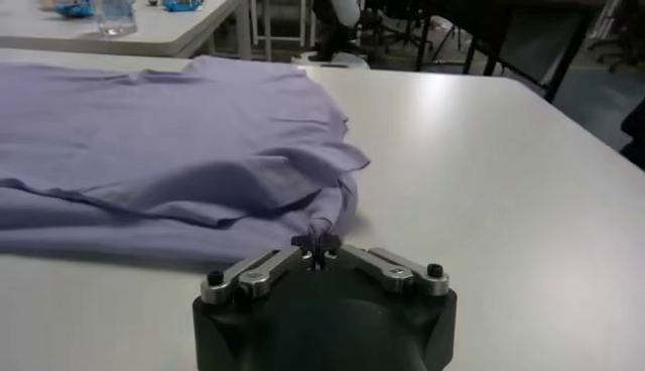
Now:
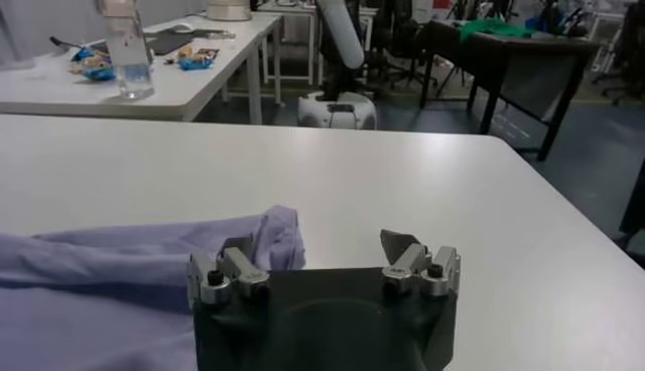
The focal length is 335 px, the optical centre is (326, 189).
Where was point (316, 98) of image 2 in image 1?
[309, 58]
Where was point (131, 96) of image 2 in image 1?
[111, 32]
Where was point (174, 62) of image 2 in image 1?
[158, 3]
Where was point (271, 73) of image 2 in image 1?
[261, 33]
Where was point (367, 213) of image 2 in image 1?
[380, 143]
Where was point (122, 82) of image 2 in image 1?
[100, 17]
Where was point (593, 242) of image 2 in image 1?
[623, 173]
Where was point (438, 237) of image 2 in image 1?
[460, 166]
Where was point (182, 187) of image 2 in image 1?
[174, 116]
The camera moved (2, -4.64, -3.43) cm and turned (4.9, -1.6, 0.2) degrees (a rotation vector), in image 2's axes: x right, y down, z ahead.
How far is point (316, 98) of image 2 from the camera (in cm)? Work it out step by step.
In image 1: (309, 58)
Lens distortion: small
With the camera's turn undone = (309, 58) rotated by (-4.9, 1.6, -0.2) degrees = (318, 90)
Parallax in y = 90 - 98 = -8 px, too small to triangulate
Depth ≈ 242.6 cm
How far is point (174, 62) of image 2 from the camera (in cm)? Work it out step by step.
In image 1: (158, 3)
Lens distortion: small
With the camera's turn undone = (158, 3) rotated by (-4.9, 1.6, -0.2) degrees = (176, 42)
Parallax in y = 42 - 62 = -20 px
Pixels from centre = 42 - 189 = -147 px
Depth = (focal length × move down - pixels from centre × move ahead) / parallax = (335 × (-4.64) - (-147) × (-3.43)) / (-20) = (-1554.4 - 504.21) / (-20) = -2058.61 / (-20) = 102.9 cm
